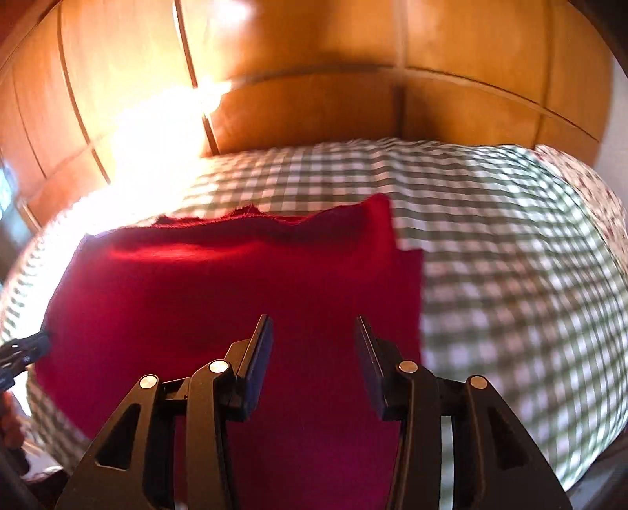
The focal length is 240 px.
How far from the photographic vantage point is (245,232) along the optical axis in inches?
8.51

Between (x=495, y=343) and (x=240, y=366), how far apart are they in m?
0.19

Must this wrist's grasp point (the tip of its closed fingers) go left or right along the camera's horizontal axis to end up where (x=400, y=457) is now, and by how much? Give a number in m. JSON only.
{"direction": "right", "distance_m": 0.021}

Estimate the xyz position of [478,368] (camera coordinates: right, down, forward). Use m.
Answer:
(0.121, 0.077, 0.138)

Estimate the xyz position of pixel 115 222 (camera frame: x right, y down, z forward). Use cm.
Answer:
(-34.9, -7.3, 31.1)

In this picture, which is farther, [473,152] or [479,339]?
[473,152]

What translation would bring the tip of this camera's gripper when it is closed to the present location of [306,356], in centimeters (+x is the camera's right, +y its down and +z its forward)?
(-0.7, 2.4, 2.1)

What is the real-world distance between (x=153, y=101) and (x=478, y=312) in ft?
2.17

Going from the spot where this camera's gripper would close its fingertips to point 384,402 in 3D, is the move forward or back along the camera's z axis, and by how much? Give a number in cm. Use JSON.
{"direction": "back", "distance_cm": 6.3}

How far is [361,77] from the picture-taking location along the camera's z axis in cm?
34.4

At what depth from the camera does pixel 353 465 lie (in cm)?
10.6

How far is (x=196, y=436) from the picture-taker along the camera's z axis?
4.6 centimetres

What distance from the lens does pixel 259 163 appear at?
0.35m

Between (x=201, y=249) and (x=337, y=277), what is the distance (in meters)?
0.13

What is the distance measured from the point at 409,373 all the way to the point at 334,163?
0.31m

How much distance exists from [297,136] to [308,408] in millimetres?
471

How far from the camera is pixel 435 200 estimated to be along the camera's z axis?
268mm

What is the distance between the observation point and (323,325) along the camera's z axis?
162 mm

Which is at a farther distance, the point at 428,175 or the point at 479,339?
the point at 428,175

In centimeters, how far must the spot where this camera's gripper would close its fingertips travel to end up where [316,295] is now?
4.7

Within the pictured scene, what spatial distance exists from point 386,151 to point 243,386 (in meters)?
0.36

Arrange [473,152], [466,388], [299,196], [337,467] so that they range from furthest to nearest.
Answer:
[473,152] > [299,196] > [337,467] > [466,388]

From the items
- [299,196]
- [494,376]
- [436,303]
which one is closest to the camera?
[494,376]

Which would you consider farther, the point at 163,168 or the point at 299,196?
the point at 163,168

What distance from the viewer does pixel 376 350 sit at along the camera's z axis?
8.8cm

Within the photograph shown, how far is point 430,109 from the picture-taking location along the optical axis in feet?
1.24

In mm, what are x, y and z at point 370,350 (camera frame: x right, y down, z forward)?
(21, 33, 89)
